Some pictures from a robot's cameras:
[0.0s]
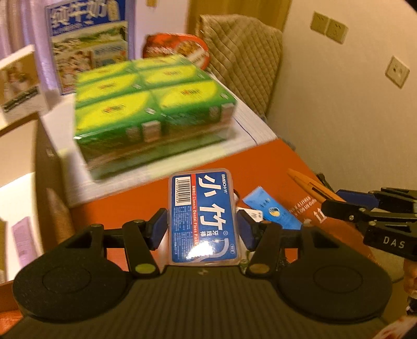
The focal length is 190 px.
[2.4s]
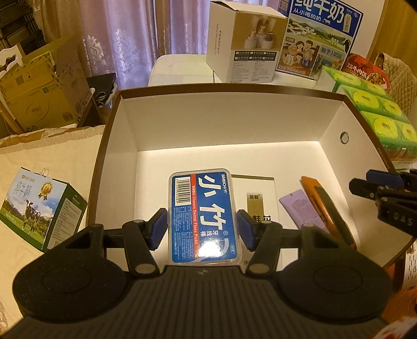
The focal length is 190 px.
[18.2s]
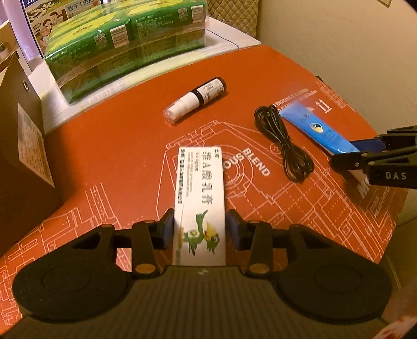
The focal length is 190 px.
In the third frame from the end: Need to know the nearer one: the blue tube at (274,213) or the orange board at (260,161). blue tube
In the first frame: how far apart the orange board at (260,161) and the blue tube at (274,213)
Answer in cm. 11.4
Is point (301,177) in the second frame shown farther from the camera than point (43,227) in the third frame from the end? yes
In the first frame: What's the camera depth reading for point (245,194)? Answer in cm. 31.5
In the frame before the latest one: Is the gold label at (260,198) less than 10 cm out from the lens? no
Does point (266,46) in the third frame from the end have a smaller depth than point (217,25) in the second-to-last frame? no
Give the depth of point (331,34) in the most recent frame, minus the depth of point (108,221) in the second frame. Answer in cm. 35.9
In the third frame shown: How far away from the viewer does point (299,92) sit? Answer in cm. 26.3
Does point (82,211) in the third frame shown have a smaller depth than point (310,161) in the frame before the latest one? yes
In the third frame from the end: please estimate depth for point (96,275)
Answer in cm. 5.0
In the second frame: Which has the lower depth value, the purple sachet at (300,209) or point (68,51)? purple sachet at (300,209)
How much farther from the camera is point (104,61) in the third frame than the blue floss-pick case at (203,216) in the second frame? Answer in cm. 8.8
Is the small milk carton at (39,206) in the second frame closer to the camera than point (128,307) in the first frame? no
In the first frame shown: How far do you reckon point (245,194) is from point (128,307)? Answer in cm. 29.0
